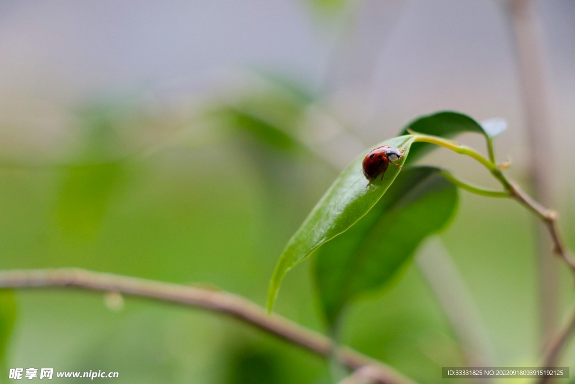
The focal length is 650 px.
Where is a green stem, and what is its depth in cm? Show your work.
Position in the image: (465, 152)
Opposite edges: (410, 131), (512, 186)
Size in pixels = sqrt((512 - 410)**2 + (186 - 131)**2) = 116 px
Actual size ~ 1.7 cm
Depth = focal length * actual size / size in pixels = 650 * 1.7 / 116 = 9.5 cm
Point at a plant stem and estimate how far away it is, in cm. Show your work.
Position in the image: (474, 188)
Opposite edges: (441, 174), (510, 196)
Size in pixels = sqrt((510 - 441)**2 + (196 - 174)**2) = 72 px
Actual size ~ 1.2 cm
Depth = focal length * actual size / size in pixels = 650 * 1.2 / 72 = 10.8 cm
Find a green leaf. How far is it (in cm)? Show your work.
Position in the image: (336, 212)
Opposite edges: (267, 307), (409, 135)
Size in pixels = sqrt((409 - 267)**2 + (307 - 135)**2) = 223 px
Actual size ~ 3.2 cm
Depth = focal length * actual size / size in pixels = 650 * 3.2 / 223 = 9.3 cm
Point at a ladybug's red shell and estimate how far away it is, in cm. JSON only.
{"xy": [375, 163], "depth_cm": 9.5}
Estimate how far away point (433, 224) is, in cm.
12.4
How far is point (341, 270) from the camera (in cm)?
13.1
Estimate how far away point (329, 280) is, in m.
0.13
